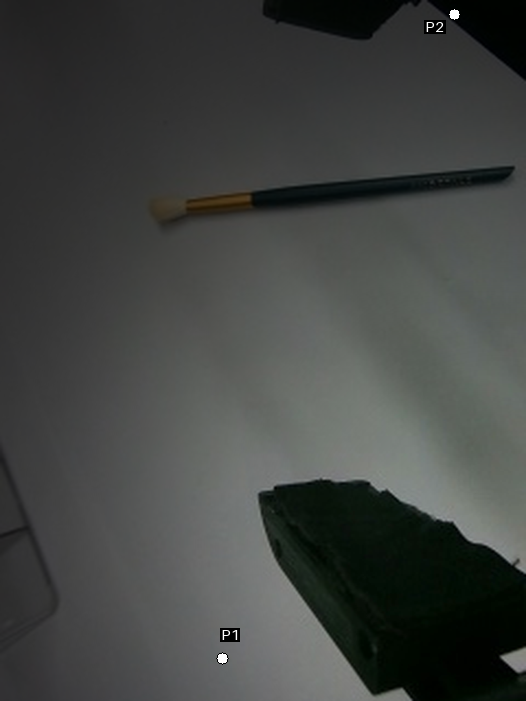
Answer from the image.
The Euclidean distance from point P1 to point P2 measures 29.4 cm.
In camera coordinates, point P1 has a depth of 21.4 cm.
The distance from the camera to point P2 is 19.1 cm.
